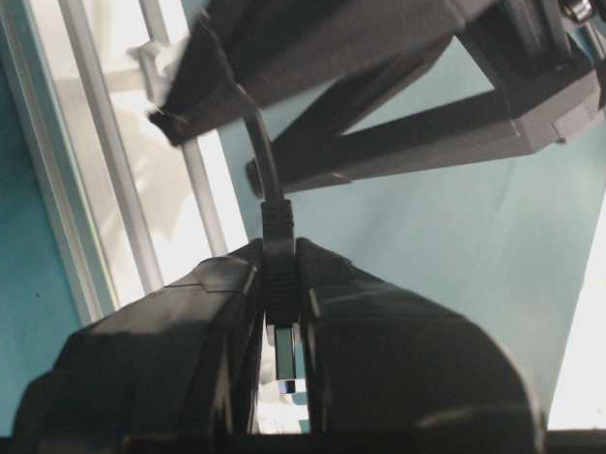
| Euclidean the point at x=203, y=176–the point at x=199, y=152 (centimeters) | 1 |
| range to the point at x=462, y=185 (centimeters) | 39 |
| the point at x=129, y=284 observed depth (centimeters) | 20 |
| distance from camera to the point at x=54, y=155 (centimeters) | 19 |
